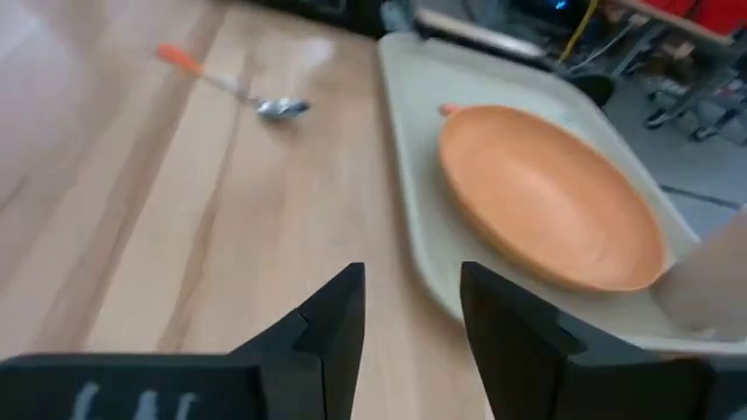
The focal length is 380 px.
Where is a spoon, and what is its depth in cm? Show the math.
Location: (284, 109)
Endpoints: (161, 57), (298, 115)
Span in the image = sqrt((298 - 161)**2 + (115 - 57)**2) = 149 px
True span ~ 14.1 cm
Depth = focal length * true span / span in the image = 380 * 14.1 / 149 = 36.0 cm
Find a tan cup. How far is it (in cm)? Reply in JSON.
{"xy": [702, 287], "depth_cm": 30.6}
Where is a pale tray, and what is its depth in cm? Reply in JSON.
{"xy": [437, 71], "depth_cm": 50.4}
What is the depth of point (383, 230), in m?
0.30
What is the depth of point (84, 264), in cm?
21.0
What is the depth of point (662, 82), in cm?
321.6
